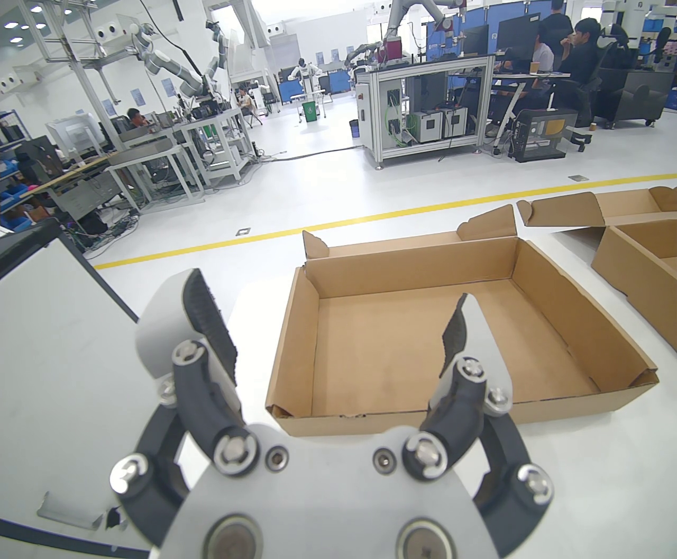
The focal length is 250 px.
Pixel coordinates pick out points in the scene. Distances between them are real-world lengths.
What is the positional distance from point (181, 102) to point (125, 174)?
1.22 m

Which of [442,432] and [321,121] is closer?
[442,432]

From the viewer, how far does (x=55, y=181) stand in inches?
96.27

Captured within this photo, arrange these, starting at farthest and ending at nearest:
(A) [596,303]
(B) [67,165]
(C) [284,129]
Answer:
(C) [284,129] → (B) [67,165] → (A) [596,303]

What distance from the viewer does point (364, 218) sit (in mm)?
2086

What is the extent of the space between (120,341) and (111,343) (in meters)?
0.02

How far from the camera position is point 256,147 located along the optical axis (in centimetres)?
429.6

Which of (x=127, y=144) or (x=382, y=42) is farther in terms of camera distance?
(x=127, y=144)

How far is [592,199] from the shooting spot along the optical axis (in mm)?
341

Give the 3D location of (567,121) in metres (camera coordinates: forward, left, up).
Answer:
(2.236, -2.312, 1.567)

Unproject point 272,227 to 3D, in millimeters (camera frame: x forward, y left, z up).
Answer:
(2276, 514, 496)

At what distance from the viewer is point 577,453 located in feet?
0.65

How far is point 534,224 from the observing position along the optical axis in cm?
49.0

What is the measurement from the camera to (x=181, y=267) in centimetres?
205.1

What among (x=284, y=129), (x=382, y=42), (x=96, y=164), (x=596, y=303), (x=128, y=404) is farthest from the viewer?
(x=284, y=129)

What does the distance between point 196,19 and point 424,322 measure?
579.3 cm

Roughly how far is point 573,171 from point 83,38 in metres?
5.81

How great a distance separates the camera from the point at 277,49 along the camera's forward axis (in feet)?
16.71

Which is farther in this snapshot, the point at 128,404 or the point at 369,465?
the point at 128,404

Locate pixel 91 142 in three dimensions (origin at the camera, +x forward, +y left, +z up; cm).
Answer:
(306.8, 313.6, 184.1)

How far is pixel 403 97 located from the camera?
9.106 ft

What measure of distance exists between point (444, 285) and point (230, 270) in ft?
5.80

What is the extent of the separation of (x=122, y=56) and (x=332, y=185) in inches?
121.96
